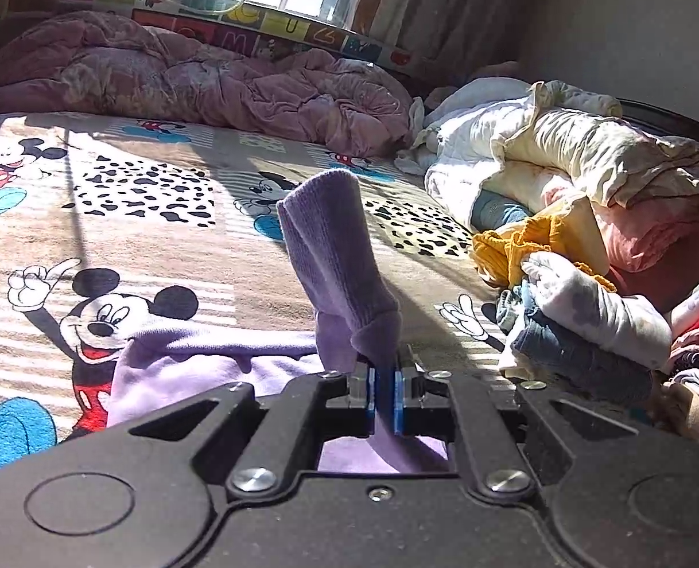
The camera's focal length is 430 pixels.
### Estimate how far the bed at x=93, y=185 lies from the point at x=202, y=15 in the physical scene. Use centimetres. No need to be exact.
Close to 101 centimetres.

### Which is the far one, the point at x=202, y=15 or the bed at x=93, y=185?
The point at x=202, y=15.

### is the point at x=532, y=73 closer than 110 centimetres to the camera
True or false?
False

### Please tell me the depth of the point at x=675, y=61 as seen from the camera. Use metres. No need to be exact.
Approximately 0.99 metres.

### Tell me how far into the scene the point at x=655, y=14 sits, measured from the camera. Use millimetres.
Roughly 1021 millimetres.

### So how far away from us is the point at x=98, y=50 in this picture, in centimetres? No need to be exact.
About 104 centimetres from the camera.

